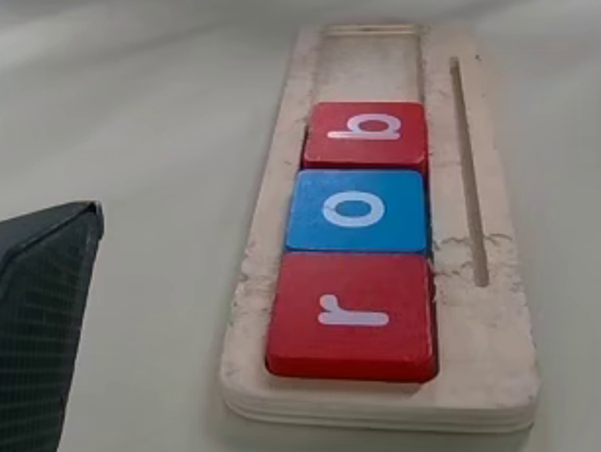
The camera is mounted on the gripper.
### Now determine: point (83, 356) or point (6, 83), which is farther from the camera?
point (6, 83)

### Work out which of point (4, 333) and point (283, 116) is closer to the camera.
point (4, 333)

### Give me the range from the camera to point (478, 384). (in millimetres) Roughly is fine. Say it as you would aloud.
one hundred thirty-two millimetres

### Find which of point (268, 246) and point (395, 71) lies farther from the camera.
point (395, 71)

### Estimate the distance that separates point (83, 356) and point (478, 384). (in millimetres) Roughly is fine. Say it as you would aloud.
seventy-one millimetres

